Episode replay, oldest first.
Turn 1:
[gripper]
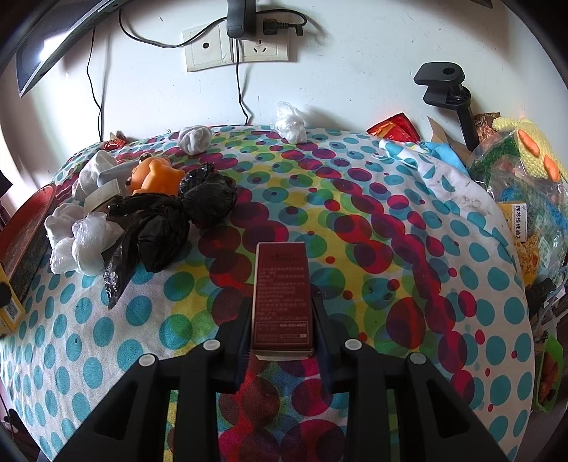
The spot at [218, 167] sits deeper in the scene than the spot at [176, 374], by 18.2 centimetres.
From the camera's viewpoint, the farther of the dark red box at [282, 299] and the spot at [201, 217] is the spot at [201, 217].
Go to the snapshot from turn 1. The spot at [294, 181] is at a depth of 21.8 centimetres.
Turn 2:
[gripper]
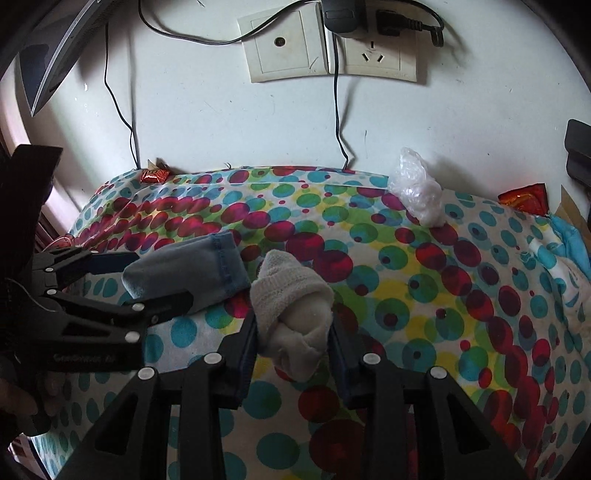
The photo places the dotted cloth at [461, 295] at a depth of 13.3 centimetres.
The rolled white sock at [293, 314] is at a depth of 10.4 centimetres.
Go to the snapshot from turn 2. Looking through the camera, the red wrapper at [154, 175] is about 32.2 centimetres away.
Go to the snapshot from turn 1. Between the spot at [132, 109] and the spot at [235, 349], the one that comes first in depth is the spot at [235, 349].
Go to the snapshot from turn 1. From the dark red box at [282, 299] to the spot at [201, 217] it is 9.3 centimetres.
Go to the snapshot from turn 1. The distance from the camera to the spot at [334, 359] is 7.0 centimetres.
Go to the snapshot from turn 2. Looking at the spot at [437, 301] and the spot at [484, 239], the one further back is the spot at [484, 239].
